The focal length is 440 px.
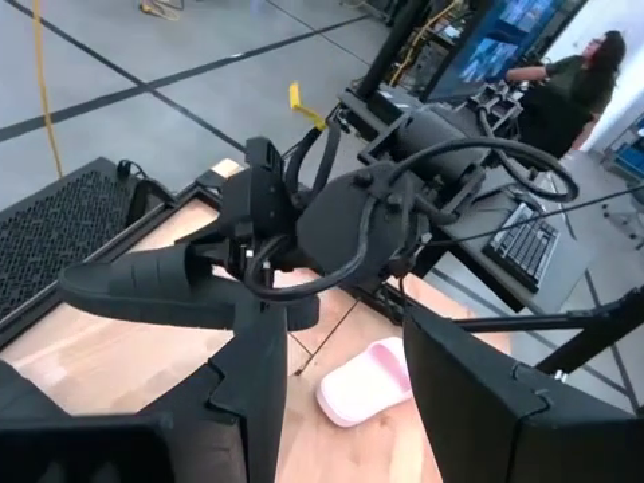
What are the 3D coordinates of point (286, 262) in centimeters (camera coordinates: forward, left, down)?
(34.2, 2.8, 1.6)

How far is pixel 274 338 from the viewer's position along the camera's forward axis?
0.085 meters

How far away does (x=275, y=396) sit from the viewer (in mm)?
83

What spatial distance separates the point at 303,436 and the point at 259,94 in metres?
3.087

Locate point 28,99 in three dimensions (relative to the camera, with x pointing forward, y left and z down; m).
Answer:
(2.063, 1.436, -0.694)

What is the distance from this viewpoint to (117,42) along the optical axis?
2.861 meters

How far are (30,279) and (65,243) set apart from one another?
123 millimetres

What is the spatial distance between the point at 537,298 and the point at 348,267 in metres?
0.923

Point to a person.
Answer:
(572, 81)

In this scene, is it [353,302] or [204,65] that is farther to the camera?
[204,65]

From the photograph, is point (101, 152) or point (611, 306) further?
point (101, 152)

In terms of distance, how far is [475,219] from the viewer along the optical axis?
47.88 inches

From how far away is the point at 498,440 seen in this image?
6.4 cm

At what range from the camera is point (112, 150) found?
82.15 inches

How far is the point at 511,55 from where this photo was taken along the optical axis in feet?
4.380

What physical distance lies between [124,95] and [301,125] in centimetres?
126.0

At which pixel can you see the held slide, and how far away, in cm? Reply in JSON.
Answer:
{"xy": [149, 289], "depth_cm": 36.5}

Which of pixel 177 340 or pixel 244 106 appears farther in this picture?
pixel 244 106

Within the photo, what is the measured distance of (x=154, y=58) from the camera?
2.944 metres
